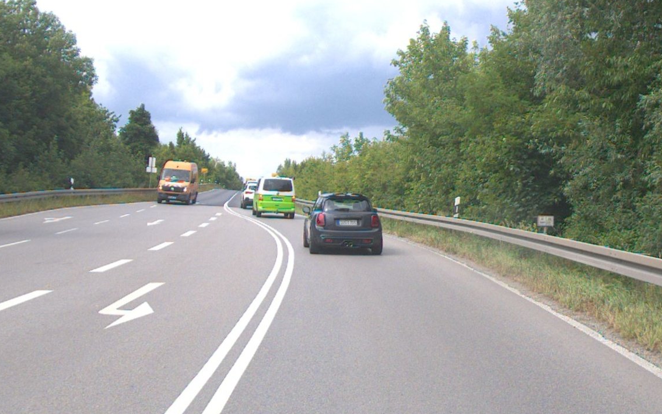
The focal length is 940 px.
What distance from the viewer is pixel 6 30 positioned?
204ft

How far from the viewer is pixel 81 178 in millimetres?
55986

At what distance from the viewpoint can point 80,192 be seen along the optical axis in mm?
51597

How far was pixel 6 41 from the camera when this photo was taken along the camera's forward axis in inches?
2429

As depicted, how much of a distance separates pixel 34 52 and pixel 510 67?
4131 centimetres

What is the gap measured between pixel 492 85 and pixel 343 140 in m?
33.5

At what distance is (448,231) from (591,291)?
15.0 meters

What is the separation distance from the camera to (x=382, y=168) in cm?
4874

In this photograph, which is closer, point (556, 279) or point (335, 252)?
point (556, 279)

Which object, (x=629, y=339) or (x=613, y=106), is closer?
(x=629, y=339)

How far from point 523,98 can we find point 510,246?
34.7 feet

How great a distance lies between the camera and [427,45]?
120 feet

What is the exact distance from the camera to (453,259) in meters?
20.6

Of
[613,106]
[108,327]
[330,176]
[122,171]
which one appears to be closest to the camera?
[108,327]

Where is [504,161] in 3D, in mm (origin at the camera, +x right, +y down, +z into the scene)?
(4983, -1235, 26735)

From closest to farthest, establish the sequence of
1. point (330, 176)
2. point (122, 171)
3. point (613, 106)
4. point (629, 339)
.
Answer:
point (629, 339) → point (613, 106) → point (330, 176) → point (122, 171)

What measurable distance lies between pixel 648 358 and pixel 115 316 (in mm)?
6092

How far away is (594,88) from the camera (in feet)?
71.7

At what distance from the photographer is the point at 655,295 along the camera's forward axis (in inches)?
417

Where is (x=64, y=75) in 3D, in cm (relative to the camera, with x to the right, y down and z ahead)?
(-1750, -829, 6341)

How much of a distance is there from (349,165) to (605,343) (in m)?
47.8

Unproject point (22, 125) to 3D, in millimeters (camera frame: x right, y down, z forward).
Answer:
(-18214, -4606, 57155)

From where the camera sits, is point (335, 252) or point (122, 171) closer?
point (335, 252)
